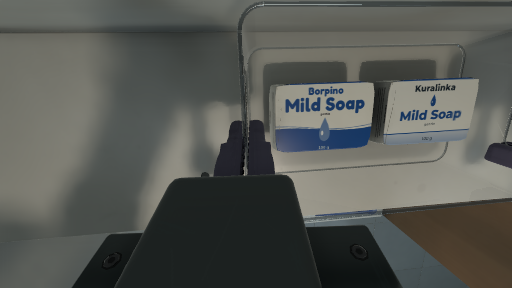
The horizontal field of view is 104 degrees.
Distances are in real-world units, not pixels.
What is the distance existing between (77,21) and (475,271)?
2.982 feet

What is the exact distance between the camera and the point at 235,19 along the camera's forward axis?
17.6cm

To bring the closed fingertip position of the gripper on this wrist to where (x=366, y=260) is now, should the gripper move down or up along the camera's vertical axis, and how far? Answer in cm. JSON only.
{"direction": "down", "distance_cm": 4.3}

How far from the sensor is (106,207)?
9.17 inches

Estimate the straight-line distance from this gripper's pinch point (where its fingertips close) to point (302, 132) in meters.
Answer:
0.051

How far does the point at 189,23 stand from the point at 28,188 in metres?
0.247

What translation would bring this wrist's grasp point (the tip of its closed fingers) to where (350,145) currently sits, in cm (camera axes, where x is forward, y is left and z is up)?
(2.1, -9.6, -1.4)

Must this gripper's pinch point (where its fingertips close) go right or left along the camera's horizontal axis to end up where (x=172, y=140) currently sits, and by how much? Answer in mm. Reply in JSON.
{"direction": "left", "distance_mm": 85}

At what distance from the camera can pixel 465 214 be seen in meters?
0.537

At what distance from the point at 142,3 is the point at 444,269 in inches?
128.47

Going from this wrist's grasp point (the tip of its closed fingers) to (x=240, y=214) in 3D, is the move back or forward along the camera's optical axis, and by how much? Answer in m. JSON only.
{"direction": "back", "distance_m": 0.128}

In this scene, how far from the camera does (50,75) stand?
0.195 m

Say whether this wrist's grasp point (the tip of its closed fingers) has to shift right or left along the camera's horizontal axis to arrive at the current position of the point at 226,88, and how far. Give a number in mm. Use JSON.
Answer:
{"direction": "left", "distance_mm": 24}

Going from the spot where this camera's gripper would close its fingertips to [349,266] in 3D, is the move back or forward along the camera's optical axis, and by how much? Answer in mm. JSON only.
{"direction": "back", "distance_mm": 116}

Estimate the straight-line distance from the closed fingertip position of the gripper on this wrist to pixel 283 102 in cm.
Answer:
3.9

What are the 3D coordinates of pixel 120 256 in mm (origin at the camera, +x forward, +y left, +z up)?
(56, 38, -31)

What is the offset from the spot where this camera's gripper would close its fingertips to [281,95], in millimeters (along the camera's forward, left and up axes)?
(4, -29, 29)

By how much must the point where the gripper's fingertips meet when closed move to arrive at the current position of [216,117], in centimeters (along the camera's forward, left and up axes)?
(5.2, 3.6, 1.7)

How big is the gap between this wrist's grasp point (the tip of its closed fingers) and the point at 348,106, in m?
0.093

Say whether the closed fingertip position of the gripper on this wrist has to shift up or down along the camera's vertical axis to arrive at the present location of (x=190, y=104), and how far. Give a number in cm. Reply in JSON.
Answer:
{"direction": "up", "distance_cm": 3.0}
